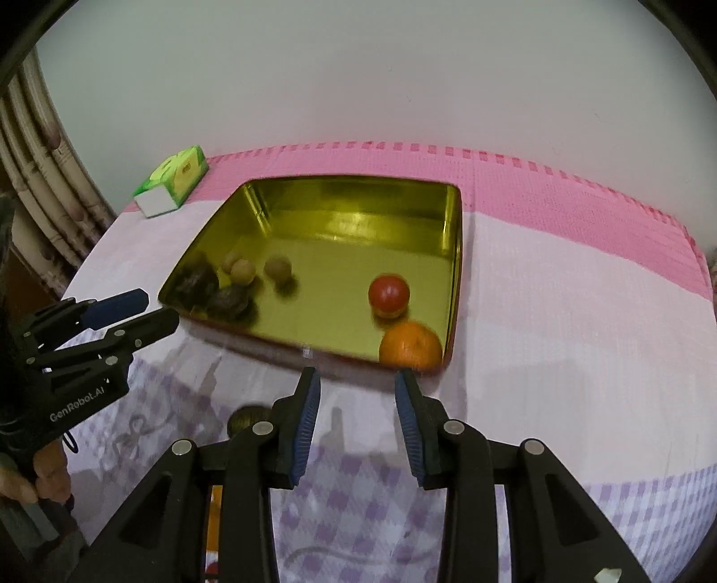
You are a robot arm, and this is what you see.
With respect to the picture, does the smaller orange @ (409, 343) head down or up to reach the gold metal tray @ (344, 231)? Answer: up
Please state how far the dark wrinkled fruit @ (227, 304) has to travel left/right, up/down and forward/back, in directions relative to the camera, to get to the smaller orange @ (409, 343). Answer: right: 5.5 inches, down: 0.9 inches, back: 2.0 inches
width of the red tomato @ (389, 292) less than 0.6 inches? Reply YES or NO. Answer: NO
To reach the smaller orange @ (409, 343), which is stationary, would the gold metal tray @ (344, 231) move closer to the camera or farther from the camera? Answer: closer
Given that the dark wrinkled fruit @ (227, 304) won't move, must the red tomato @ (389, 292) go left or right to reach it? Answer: left
